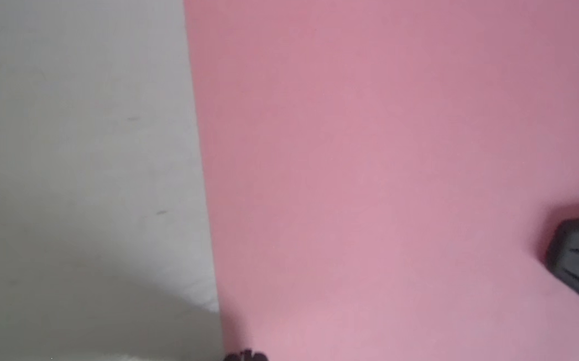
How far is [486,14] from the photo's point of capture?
0.384 feet

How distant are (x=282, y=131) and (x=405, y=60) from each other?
1.62 inches

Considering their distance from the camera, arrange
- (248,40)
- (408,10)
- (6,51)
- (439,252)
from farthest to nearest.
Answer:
(439,252)
(408,10)
(248,40)
(6,51)

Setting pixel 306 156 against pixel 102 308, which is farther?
pixel 306 156

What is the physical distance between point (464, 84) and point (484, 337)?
8.9 cm

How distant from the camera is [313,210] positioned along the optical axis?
0.100 meters

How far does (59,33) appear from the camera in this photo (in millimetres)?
60

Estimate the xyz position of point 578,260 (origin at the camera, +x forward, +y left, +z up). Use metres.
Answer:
(0.156, -0.108, -0.028)

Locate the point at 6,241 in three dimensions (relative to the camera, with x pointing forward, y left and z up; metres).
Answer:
(0.060, 0.050, -0.010)

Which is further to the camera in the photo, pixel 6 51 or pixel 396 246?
pixel 396 246

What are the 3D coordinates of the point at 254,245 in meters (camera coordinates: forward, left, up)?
(0.093, 0.009, -0.015)

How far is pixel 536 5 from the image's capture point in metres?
0.127

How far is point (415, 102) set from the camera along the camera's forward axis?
109 millimetres

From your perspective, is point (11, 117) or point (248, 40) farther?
point (248, 40)

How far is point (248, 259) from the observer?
93 millimetres

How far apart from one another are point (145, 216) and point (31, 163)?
0.024m

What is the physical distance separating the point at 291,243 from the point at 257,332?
24mm

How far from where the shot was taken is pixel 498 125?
0.128 meters

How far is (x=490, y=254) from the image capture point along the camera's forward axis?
0.140 meters

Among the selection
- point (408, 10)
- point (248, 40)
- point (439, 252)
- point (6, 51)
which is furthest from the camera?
point (439, 252)

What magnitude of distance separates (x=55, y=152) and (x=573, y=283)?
0.181 m

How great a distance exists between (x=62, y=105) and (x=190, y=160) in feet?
0.089

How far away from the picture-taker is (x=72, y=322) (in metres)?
0.071
